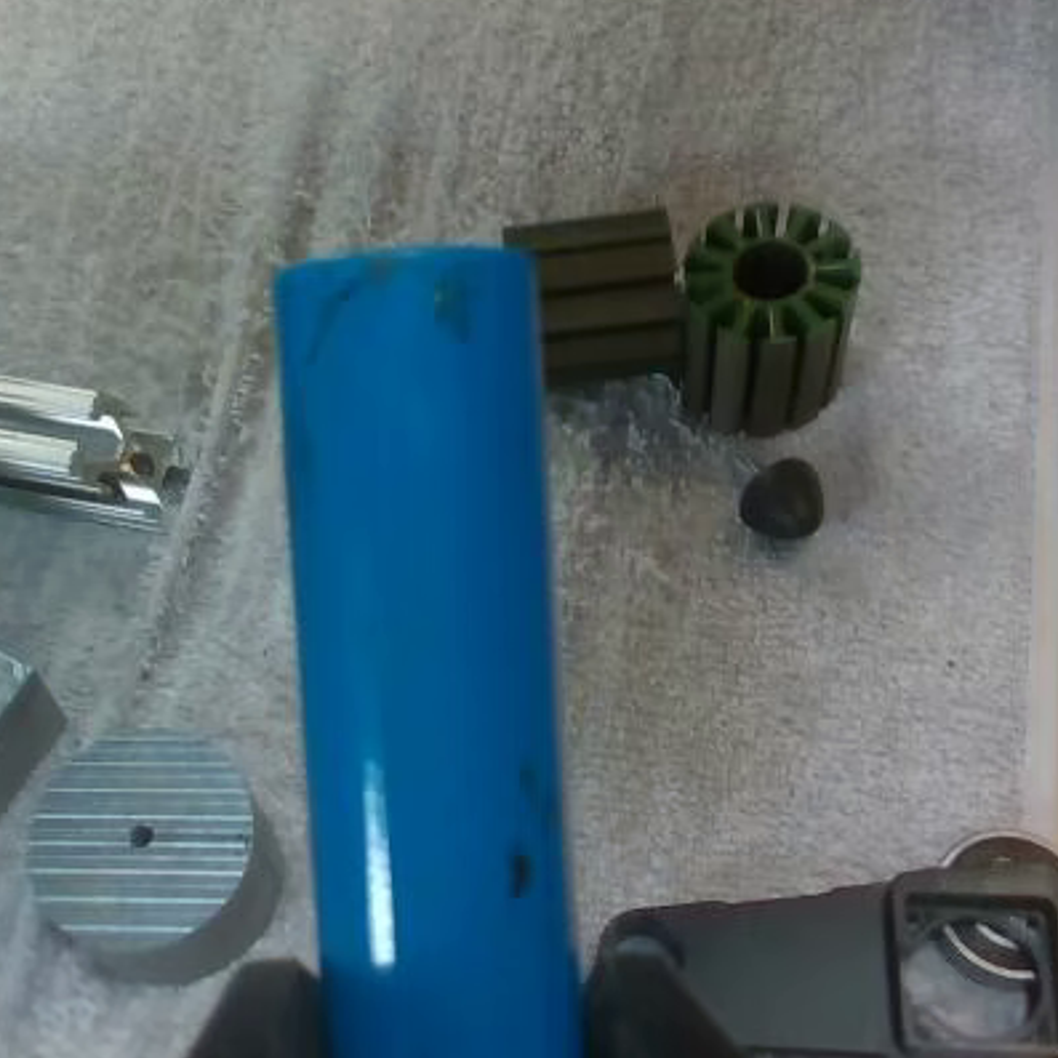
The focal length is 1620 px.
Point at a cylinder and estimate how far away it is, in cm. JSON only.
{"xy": [406, 345], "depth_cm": 8.8}
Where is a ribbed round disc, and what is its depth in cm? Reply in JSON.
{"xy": [150, 843], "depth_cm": 33.9}
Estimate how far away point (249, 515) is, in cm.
40.5
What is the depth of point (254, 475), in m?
0.411
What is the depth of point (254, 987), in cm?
8.9
